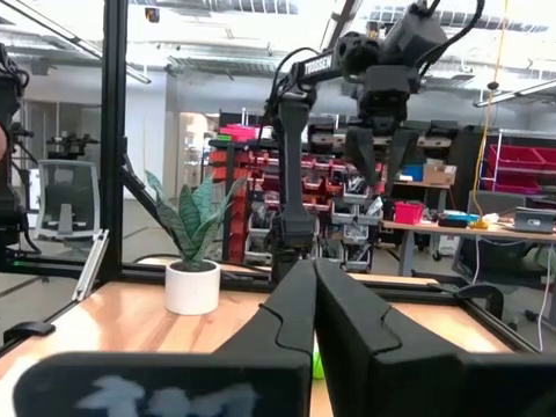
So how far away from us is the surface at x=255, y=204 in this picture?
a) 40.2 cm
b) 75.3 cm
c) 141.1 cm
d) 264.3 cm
d)
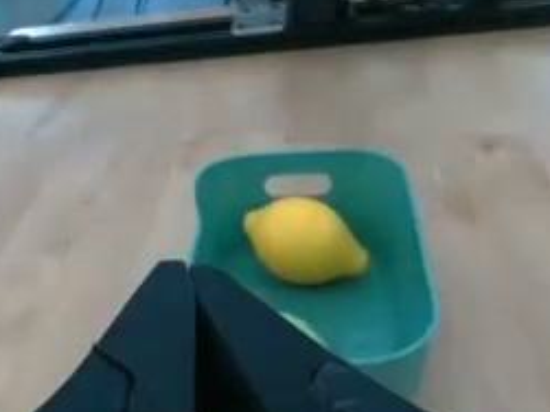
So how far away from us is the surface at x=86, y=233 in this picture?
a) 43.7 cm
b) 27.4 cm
a)
